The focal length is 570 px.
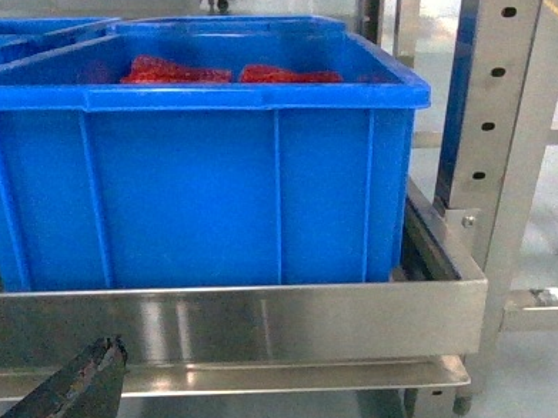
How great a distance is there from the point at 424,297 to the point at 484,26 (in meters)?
0.226

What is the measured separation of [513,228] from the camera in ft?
1.987

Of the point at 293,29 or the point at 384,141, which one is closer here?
the point at 384,141

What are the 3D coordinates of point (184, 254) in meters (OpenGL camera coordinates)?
(-0.072, -0.035, -0.441)

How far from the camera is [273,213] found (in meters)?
0.425

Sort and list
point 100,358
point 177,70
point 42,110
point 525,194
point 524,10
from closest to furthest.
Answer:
1. point 100,358
2. point 42,110
3. point 524,10
4. point 525,194
5. point 177,70

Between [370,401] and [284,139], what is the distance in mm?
521

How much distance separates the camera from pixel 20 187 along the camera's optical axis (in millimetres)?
420

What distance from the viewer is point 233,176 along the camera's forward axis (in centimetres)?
41.3

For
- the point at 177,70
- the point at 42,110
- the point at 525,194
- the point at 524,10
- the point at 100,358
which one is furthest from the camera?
the point at 177,70

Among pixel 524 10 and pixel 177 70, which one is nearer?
pixel 524 10

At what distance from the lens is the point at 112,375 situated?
94 mm

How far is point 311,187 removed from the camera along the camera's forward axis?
417 millimetres

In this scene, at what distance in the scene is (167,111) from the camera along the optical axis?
393 millimetres

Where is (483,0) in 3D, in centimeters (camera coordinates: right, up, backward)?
(16.3, 16.7, -45.6)

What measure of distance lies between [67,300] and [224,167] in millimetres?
152

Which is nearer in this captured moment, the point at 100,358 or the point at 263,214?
the point at 100,358

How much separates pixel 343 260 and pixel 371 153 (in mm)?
90

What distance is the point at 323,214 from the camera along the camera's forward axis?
1.401 feet

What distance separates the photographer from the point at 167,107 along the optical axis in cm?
38.2

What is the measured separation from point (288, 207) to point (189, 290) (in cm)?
9.6

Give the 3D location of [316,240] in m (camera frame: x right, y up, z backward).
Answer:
(0.028, -0.024, -0.436)
